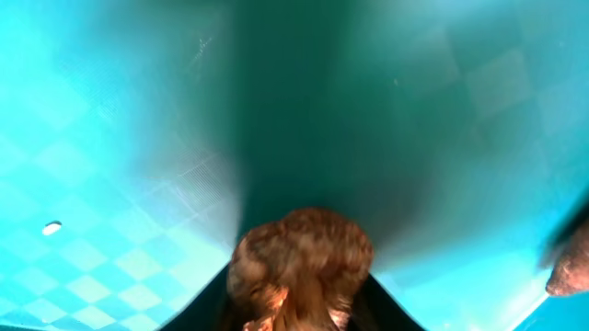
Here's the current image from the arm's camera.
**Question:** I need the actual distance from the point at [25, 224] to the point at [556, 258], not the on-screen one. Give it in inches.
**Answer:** 6.5 inches

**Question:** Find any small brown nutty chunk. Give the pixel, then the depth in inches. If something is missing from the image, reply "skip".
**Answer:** [299, 267], 2.9 inches

